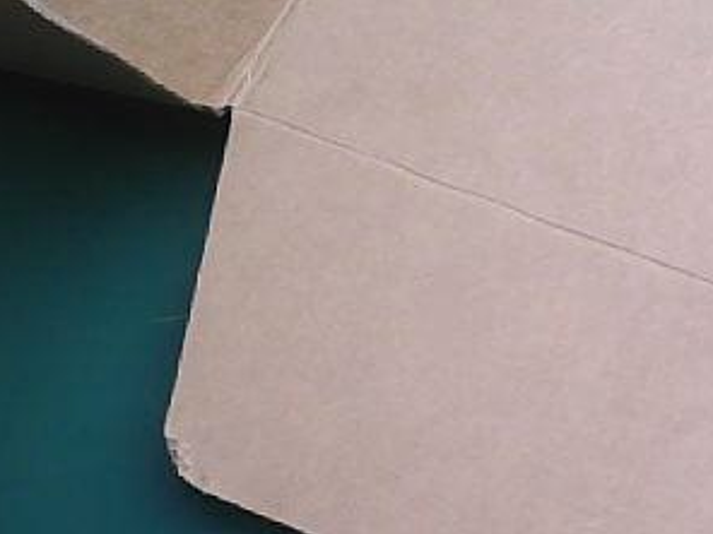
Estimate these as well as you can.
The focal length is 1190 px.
1. The spot at (639,123) — depth?
a. 317mm
b. 155mm
c. 651mm
d. 75mm
a
2. How far does the camera sit from the spot at (32,184)?
a. 704mm
b. 325mm
c. 1523mm
b
3. How far does the camera sit from the box located at (646,95)?
a. 618mm
b. 323mm
b
4. For the log: distance between the spot at (639,123) and the box located at (646,95)?
11mm
5. distance from camera to the spot at (121,282)?
a. 306mm
b. 153mm
c. 77mm
d. 612mm
a
6. Farther one, the spot at (283,68) or the spot at (584,513)?
a. the spot at (584,513)
b. the spot at (283,68)
b
7. Tell me if the spot at (492,114) is nearer to the camera than 500mm.
a. Yes
b. No
a
